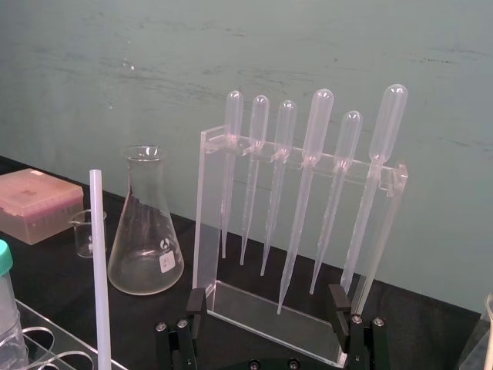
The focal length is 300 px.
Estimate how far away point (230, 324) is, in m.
0.302
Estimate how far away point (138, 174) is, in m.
0.290
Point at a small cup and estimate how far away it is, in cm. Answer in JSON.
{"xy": [81, 220], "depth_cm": 37.2}
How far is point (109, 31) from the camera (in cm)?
75.8
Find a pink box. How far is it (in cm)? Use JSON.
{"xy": [40, 203], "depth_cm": 37.9}
